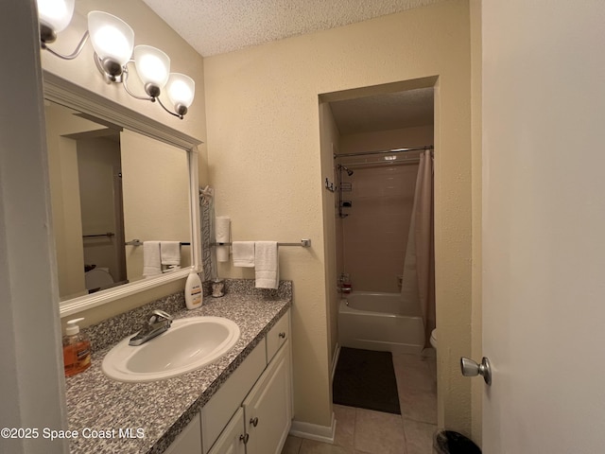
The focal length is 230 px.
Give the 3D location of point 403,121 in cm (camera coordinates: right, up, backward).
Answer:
(109, 114, -246)

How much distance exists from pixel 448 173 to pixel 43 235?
1414 millimetres

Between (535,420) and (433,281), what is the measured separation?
202 centimetres

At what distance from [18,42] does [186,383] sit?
792mm

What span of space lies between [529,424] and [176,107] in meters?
1.65

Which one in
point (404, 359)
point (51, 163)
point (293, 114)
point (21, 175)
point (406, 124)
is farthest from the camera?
point (406, 124)

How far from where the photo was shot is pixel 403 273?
2521 millimetres

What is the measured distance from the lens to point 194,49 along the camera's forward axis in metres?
1.41

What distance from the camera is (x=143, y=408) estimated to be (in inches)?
23.3

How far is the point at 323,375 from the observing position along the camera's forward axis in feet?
4.62

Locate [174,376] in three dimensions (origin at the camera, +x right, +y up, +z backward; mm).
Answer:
(-399, -467, -708)

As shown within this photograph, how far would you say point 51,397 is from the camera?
25 cm

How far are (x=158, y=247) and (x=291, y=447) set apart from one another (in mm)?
1408

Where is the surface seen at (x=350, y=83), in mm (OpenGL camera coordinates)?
(266, 799, -1269)

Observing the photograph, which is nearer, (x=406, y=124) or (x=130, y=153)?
(x=130, y=153)

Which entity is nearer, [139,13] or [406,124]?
[139,13]

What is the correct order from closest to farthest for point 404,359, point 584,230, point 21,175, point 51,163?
point 21,175, point 584,230, point 51,163, point 404,359

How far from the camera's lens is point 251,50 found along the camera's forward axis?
55.2 inches

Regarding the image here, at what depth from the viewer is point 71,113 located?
844mm

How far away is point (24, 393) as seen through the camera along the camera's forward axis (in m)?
0.23

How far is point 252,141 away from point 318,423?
181 cm

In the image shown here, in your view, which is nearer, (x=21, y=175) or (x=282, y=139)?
(x=21, y=175)

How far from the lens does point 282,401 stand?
121 centimetres
